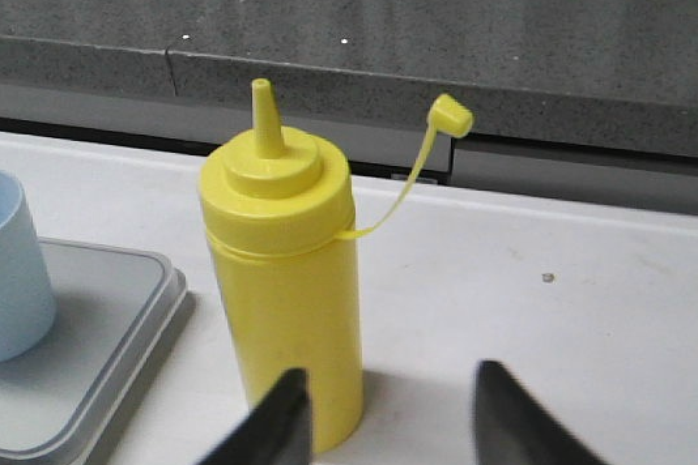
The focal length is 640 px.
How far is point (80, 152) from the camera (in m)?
0.563
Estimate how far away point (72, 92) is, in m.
0.551
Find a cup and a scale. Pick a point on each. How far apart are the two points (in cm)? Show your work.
Cup: at (16, 299), depth ≈ 32.0 cm
Scale: at (47, 402), depth ≈ 32.3 cm
Offset in the image plane ≈ 5.3 cm
Depth offset = 32.3 - 32.0 = 0.3 cm
Straight-line distance = √(offset in the image plane² + depth offset²) = √(5.3² + 0.3²) = 5.3 cm
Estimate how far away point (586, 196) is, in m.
0.514
